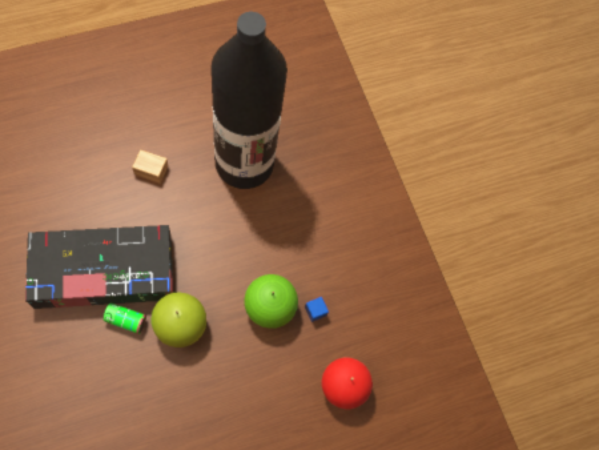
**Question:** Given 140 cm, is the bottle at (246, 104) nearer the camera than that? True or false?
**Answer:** True.

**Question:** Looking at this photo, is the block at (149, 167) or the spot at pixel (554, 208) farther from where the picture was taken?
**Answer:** spot at pixel (554, 208)

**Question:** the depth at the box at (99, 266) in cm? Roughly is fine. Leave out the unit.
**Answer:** 86

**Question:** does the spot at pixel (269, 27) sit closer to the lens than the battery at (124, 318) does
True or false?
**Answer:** False.

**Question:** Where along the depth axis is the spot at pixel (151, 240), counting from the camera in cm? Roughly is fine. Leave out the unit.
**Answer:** 88

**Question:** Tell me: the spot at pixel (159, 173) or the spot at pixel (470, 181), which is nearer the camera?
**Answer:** spot at pixel (159, 173)

